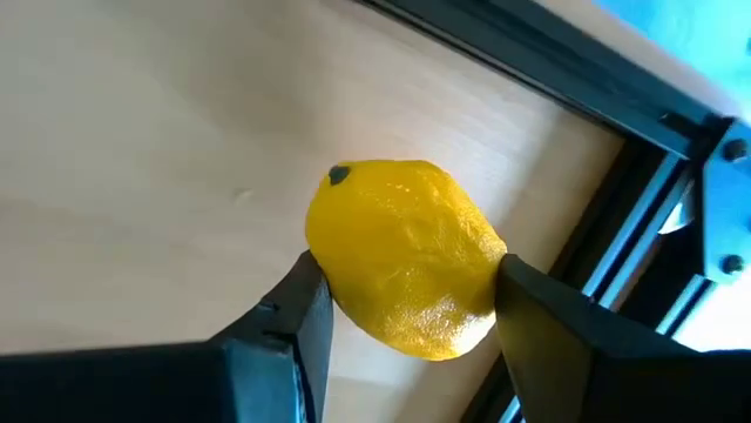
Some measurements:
Camera distance of the yellow lemon? No need to be exact.

Around 9 cm

Give the depth of the black frame rail relative to the camera. No need to be exact.

Around 16 cm

What's the 3D distance the yellow lemon at (404, 255) to the black frame rail at (610, 254)? No need to be exact.

Around 12 cm

Width across the yellow lemon, please. No need to be exact.

Around 6 cm

